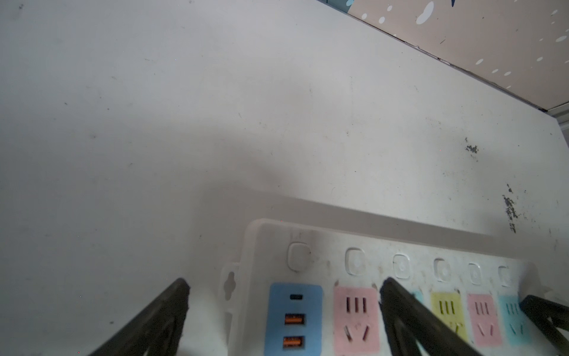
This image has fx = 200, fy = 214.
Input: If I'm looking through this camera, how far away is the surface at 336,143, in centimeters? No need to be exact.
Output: 20 cm
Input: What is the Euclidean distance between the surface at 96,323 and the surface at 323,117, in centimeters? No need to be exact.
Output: 21 cm
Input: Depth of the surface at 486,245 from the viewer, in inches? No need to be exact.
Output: 9 in
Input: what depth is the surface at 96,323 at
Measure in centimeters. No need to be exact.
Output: 11 cm
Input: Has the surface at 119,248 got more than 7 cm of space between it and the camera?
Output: Yep
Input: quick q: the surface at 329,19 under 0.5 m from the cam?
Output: Yep
